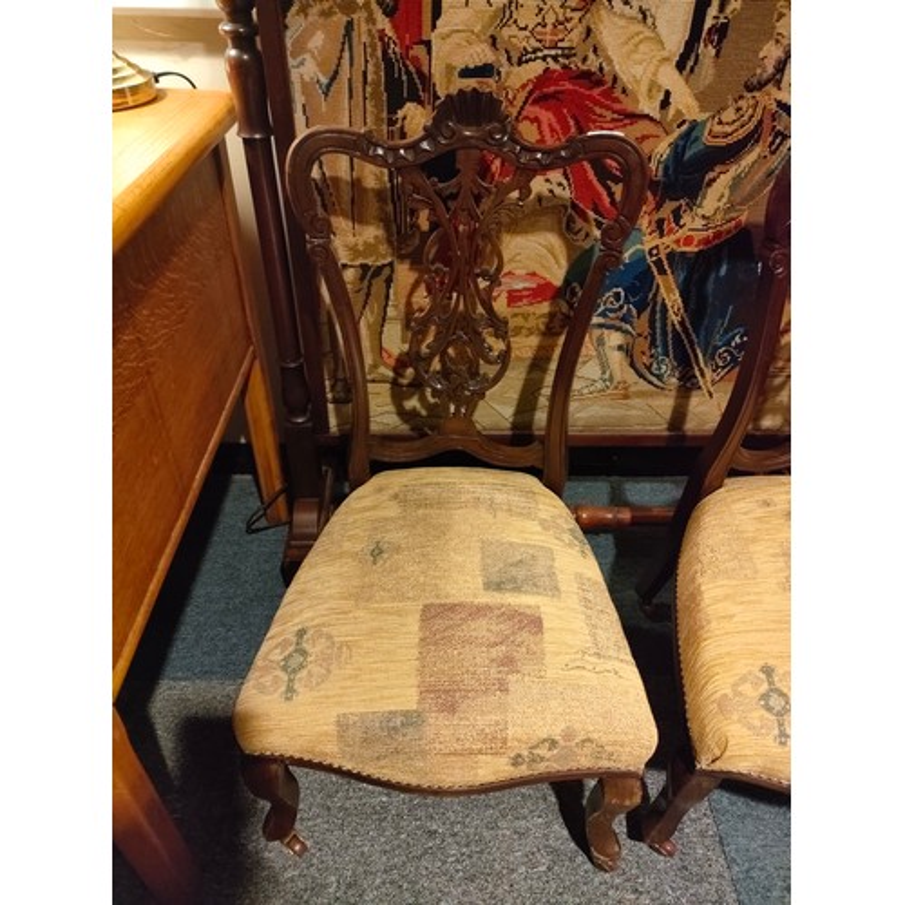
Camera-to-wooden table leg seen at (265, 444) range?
1.8 m
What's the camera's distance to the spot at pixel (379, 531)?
1.4 m
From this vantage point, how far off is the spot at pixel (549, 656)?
1.2 m
